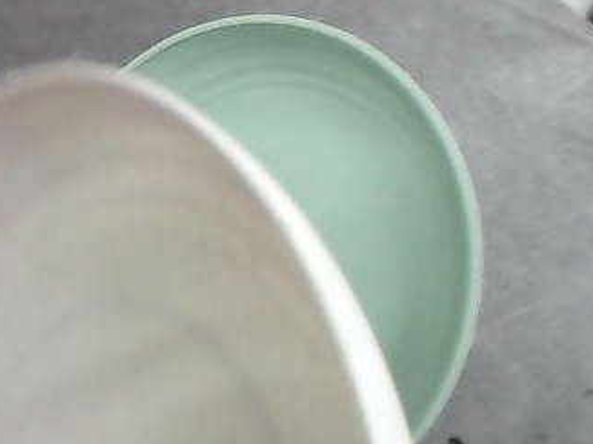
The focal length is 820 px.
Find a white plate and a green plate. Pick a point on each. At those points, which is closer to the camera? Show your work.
White plate: pixel (102, 375), depth ≈ 18.6 cm
Green plate: pixel (321, 106), depth ≈ 34.2 cm
Depths: 18.6 < 34.2
Answer: white plate
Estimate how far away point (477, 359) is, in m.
0.483
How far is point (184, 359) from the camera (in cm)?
17.9
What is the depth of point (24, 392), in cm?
19.0
